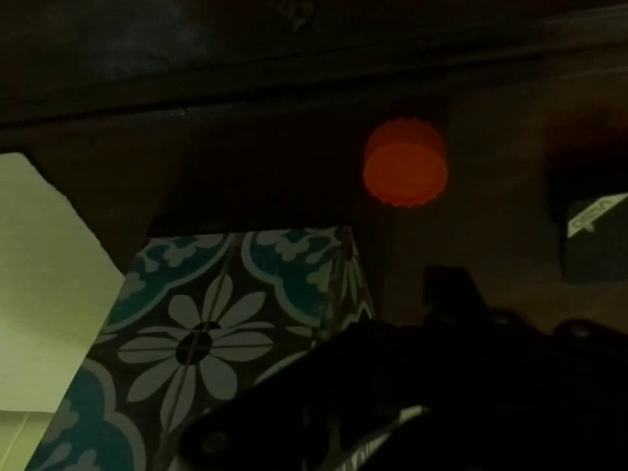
[request] Is the breadth of the orange disc at 405,167 smaller than 5 cm? Return JSON.
[reply] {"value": true}
[request] How far does the camera sit from the orange disc at 405,167, in cm? Return JSON.
[reply] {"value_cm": 18.1}
